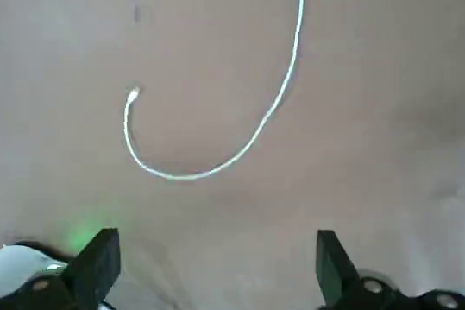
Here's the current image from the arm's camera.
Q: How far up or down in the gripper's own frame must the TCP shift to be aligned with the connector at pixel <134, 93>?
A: It's 5.7 cm up in the gripper's frame.
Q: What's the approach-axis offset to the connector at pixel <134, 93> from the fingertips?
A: 30.0 cm ahead.
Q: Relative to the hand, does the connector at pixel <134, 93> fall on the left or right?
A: Going by the photo, left.
